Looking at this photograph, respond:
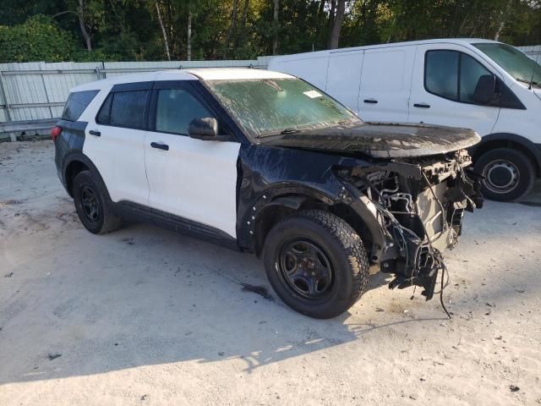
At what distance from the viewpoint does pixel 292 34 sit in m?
19.4

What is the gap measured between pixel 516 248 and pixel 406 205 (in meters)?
2.20

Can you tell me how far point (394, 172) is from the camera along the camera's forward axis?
118 inches

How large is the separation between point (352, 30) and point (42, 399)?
65.2 ft

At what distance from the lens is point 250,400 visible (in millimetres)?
2533

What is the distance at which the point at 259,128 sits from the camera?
3.59 m

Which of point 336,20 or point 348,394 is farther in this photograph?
point 336,20

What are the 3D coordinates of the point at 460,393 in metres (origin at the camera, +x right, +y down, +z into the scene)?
(1.12, 1.12, 2.50)

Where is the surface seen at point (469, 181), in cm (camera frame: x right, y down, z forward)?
(174, -19, 370)

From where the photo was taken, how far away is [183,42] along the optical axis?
759 inches

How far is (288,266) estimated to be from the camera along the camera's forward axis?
132 inches

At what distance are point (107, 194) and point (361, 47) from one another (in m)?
4.55

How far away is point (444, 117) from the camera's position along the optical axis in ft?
19.8

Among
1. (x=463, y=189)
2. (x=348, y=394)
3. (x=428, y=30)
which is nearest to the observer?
(x=348, y=394)

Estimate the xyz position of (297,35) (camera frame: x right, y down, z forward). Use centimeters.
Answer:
(122, -765, 1941)

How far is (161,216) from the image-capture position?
4.18m

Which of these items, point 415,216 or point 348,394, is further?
point 415,216

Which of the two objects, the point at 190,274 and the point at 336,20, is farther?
the point at 336,20

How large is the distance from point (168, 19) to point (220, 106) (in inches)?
669

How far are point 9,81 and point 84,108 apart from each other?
31.6 ft

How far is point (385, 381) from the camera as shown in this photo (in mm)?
2635

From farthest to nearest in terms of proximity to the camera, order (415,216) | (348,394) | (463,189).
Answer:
(463,189) → (415,216) → (348,394)

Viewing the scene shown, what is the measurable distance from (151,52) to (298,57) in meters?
12.6
